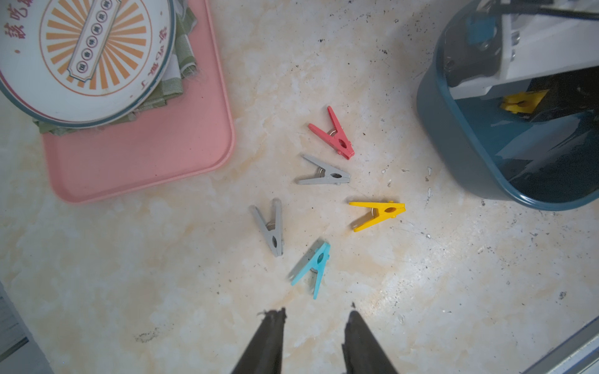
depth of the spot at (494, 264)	21.3 centimetres
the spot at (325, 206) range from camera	22.5 centimetres
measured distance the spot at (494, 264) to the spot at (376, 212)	12.9 centimetres
